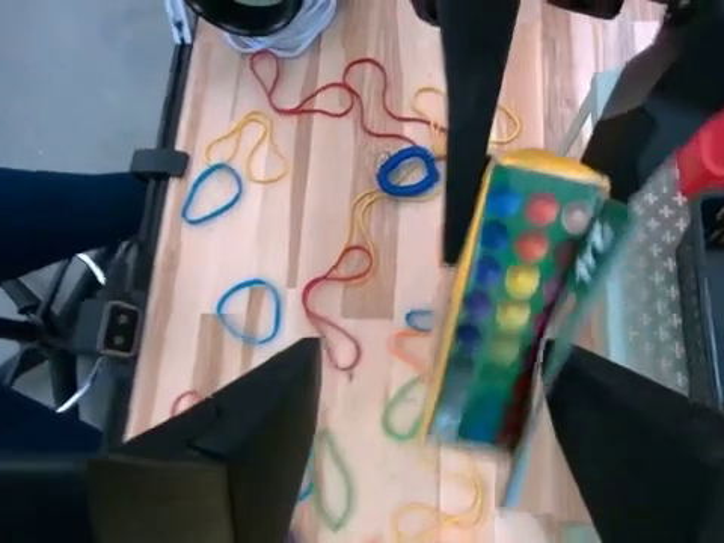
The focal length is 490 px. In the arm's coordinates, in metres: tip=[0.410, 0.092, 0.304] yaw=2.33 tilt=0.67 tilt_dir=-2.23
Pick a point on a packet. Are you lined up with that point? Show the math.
Packet: at (515, 287)
Spot straight below the gripper: (436, 362)
Gap right in the picture ≈ 0.018 m
Gap up in the picture ≈ 0.015 m
Picture right, in the arm's axes = (cos(yaw), sin(yaw)) = (cos(2.33), sin(2.33)) = (-0.688, 0.725)
Picture up, in the arm's axes = (-sin(yaw), cos(yaw)) = (-0.725, -0.688)
Move = gap right · picture right + gap up · picture up = 0.018 · (-0.688, 0.725) + 0.015 · (-0.725, -0.688) = (-0.023, 0.003) m
New position = tip + move = (0.410, 0.092) + (-0.023, 0.003) = (0.387, 0.095) m
Length of the move = √((-0.023)² + 0.003²) = 0.023 m
Lined up (within 0.02 m)? 0.023 ≥ 0.02, so no
